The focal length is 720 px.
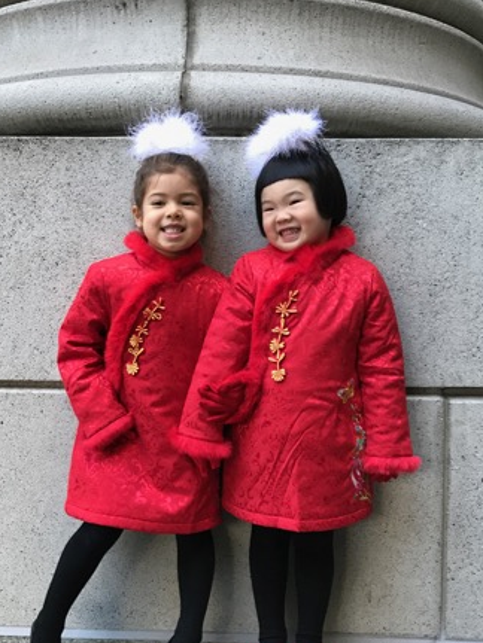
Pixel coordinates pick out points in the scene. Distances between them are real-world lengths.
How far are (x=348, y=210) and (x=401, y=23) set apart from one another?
35.9 inches

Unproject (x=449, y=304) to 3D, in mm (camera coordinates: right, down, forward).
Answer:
(754, -62, 2608)

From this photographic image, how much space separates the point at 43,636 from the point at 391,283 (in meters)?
1.69

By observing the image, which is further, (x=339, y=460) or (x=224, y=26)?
(x=224, y=26)

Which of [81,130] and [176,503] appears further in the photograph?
[81,130]

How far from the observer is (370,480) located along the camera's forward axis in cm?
249

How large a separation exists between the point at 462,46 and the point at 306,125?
46.6 inches

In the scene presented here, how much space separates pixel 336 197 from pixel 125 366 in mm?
904

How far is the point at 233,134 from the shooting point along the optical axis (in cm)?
275

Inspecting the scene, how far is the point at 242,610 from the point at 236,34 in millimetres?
2206

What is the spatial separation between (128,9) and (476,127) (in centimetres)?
148

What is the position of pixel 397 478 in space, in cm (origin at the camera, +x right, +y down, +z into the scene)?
(58, 58, 267)

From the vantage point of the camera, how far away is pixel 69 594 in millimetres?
2387

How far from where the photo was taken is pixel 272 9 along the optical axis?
2.77 m

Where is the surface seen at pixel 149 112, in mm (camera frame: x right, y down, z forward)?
(-346, -790, 2686)

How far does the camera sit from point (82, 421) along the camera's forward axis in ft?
7.78

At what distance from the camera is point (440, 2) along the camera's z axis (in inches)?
119

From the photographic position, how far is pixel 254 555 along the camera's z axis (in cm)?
250

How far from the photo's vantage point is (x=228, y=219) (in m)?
2.64

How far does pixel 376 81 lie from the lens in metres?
2.84
